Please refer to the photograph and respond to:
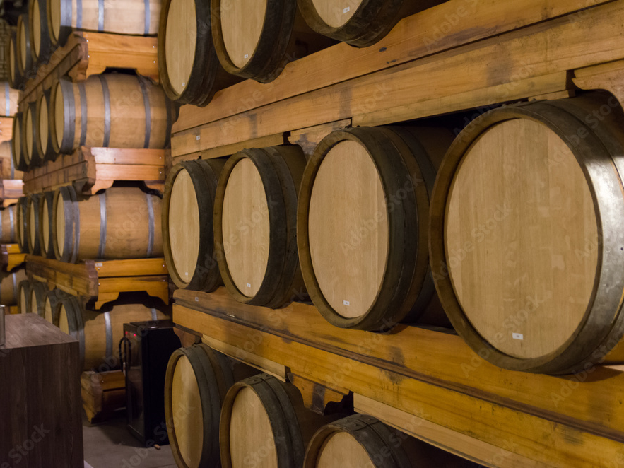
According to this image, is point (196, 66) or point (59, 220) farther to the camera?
point (59, 220)

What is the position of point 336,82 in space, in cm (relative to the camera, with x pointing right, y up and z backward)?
(9, 60, -260)

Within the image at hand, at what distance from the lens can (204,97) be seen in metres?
3.70

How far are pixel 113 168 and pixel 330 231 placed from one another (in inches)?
147

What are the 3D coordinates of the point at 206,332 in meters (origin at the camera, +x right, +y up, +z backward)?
(-0.62, -0.58, -3.86)

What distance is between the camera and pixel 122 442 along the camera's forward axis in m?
5.28

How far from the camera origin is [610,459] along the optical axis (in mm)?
1592

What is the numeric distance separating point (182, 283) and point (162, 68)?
1304 mm

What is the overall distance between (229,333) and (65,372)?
0.85m

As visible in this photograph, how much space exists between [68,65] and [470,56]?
478 centimetres

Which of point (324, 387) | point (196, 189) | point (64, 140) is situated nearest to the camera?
point (324, 387)

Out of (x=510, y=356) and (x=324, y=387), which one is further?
(x=324, y=387)

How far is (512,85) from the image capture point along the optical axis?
182 cm

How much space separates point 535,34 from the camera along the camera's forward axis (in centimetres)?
176

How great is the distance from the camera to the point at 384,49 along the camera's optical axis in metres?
2.33

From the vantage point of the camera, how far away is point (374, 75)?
239 centimetres

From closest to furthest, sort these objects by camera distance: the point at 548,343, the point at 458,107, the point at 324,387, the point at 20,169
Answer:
the point at 548,343 < the point at 458,107 < the point at 324,387 < the point at 20,169

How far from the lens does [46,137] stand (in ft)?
21.2

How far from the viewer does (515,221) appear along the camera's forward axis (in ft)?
5.69

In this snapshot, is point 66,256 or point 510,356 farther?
point 66,256

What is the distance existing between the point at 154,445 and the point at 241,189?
293 centimetres

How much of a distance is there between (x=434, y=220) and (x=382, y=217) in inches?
9.8

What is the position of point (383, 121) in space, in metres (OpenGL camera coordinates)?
(0.25, 0.40, -2.34)
